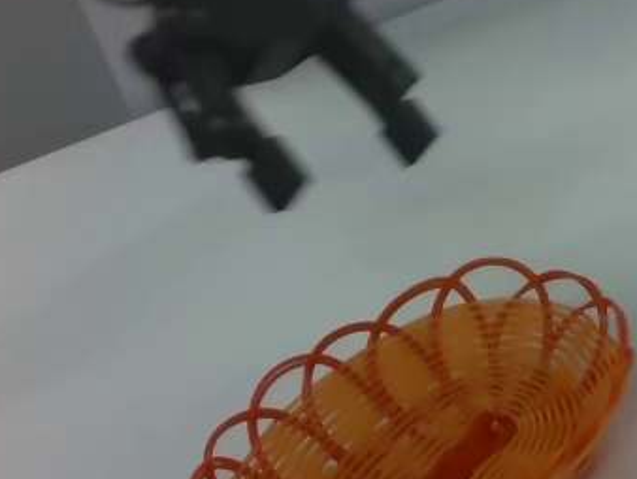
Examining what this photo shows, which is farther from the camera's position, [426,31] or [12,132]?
[12,132]

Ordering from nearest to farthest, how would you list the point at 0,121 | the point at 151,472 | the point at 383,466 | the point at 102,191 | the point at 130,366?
the point at 383,466, the point at 151,472, the point at 130,366, the point at 102,191, the point at 0,121

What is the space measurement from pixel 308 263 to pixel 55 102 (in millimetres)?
572

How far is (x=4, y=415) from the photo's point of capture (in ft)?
2.070

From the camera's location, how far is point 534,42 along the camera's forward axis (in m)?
0.828

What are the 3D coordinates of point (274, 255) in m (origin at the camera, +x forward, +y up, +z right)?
(0.683, -0.010, -0.026)

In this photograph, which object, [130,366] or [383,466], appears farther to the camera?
[130,366]

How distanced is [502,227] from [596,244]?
62 millimetres

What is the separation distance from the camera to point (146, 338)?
25.66 inches

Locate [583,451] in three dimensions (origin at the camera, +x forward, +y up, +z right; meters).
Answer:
(0.418, -0.080, 0.099)

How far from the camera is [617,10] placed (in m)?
0.828

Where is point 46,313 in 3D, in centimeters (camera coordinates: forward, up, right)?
(71.4, -4.5, -16.3)

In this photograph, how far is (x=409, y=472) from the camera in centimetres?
45.4

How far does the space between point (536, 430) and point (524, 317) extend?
63 millimetres

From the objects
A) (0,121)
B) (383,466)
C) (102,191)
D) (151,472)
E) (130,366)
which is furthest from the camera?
(0,121)

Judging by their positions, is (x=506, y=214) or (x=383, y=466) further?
(x=506, y=214)

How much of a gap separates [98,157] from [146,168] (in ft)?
0.215

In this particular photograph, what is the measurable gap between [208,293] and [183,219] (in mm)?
106

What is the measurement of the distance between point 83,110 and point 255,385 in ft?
2.146

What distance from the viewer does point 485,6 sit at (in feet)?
3.025

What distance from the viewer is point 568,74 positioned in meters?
0.762

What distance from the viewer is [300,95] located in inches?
34.87

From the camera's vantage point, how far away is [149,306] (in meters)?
0.682
